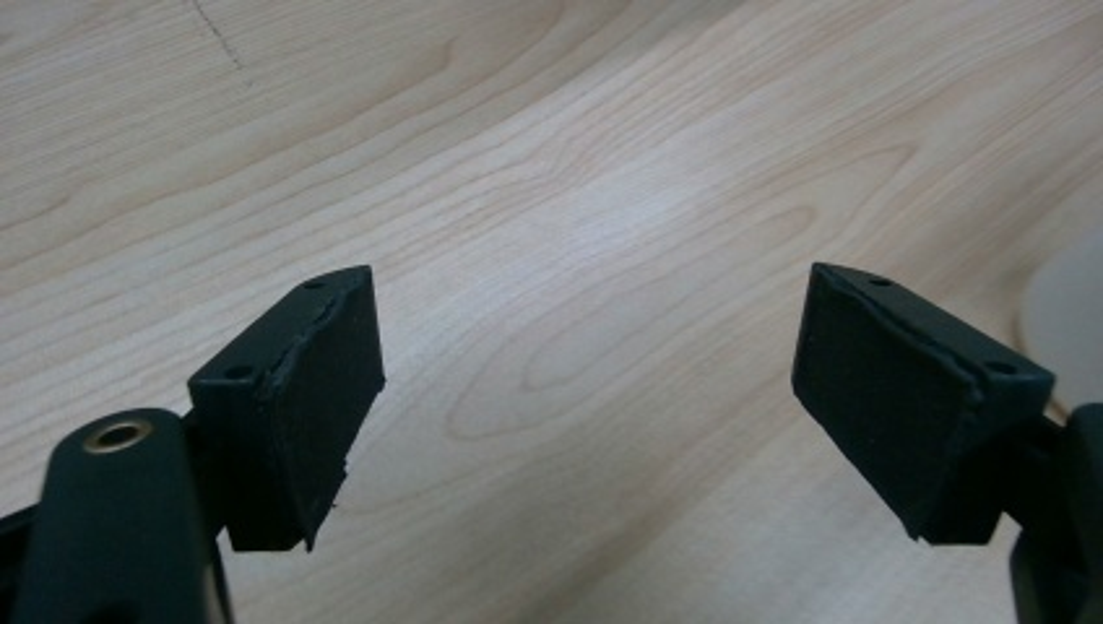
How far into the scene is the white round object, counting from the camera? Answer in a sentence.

From where the picture was taken, the white round object is about 157 mm away.

